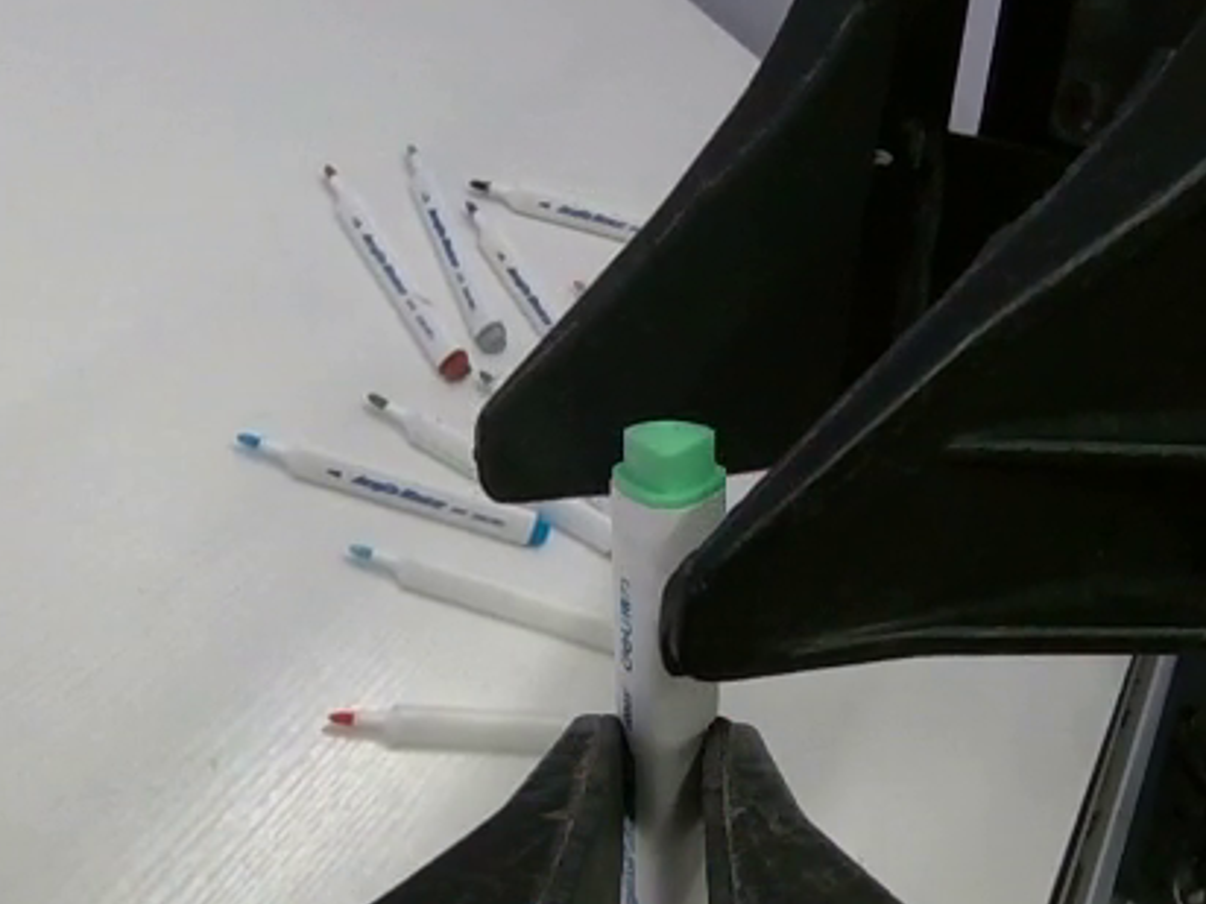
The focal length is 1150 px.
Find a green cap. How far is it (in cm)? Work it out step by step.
Location: (665, 472)
Endpoints: (622, 465), (715, 465)
Size in pixels = 715 − 622 = 93 px
Physical size ≈ 1.0 cm
Distance = focal length × physical size ÷ size in pixels = 1150 × 1.0 ÷ 93 = 12.4 cm
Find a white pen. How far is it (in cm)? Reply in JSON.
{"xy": [446, 355], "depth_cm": 44.8}
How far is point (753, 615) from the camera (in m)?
0.118
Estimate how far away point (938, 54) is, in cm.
16.4
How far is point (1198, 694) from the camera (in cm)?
54.7
